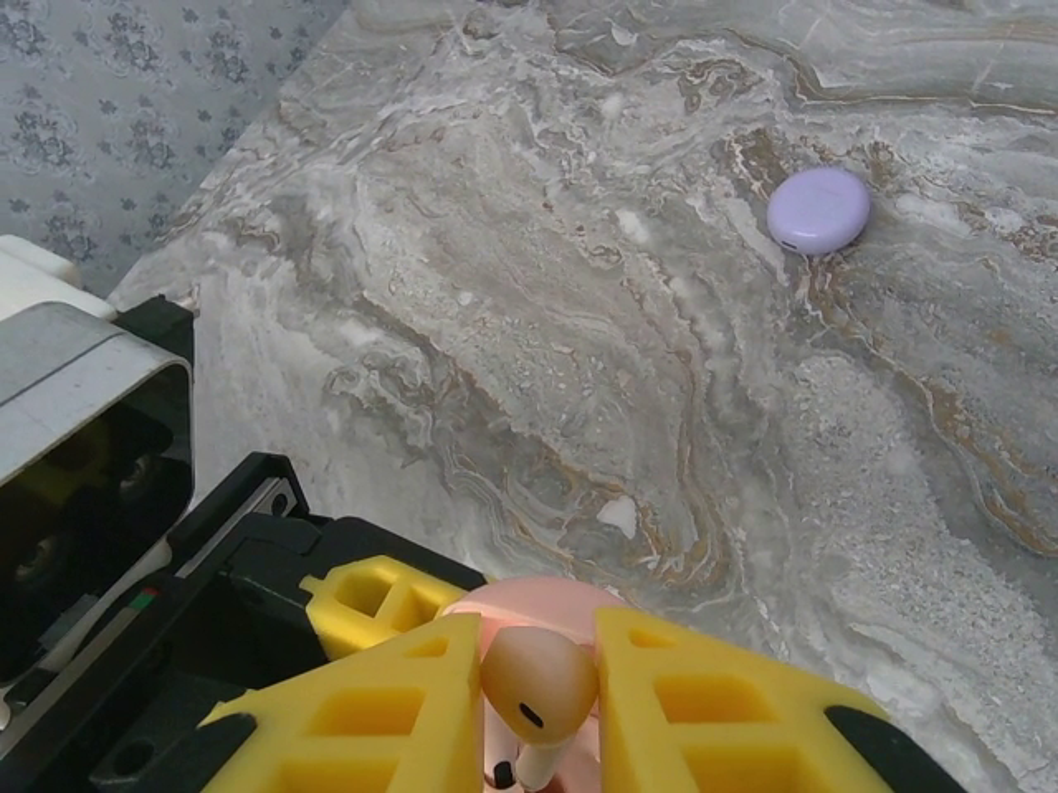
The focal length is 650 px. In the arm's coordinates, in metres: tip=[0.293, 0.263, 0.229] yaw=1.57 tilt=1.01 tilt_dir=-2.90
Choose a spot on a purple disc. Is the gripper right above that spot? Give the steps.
Purple disc: at (820, 207)
Going straight down, the gripper lands at: (538, 641)
Gap right in the picture ≈ 0.089 m
Gap up in the picture ≈ 0.231 m
Picture right, in the arm's axes = (cos(yaw), sin(yaw)) = (cos(1.57), sin(1.57)) = (0.001, 1.000)
Picture up, in the arm's axes = (-sin(yaw), cos(yaw)) = (-1.000, 0.001)
Move = gap right · picture right + gap up · picture up = 0.089 · (0.001, 1.000) + 0.231 · (-1.000, 0.001) = (-0.231, 0.089) m
Goal = tip + move = (0.293, 0.263) + (-0.231, 0.089) = (0.062, 0.352) m
Distance to move = √((-0.231)² + 0.089²) = 0.248 m
Lined up (within 0.02 m)? 0.248 ≥ 0.02, so no
